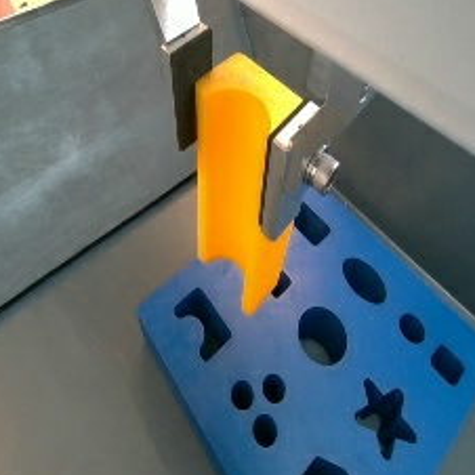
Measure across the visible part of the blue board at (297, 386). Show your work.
Physical size: about 24.1 cm
Edges: (205, 443), (442, 299)
Apparent size = sqrt((442 - 205)^2 + (443 - 299)^2) = 277 px
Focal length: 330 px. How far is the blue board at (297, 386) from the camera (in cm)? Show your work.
Distance from the camera = focal length * physical size / apparent size = 330 * 24.1 / 277 = 28.7 cm
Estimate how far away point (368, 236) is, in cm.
34.4
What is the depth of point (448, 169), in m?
0.340
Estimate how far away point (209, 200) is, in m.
0.180
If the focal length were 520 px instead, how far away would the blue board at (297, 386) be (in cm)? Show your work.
Distance from the camera = focal length * physical size / apparent size = 520 * 24.1 / 277 = 45.2 cm
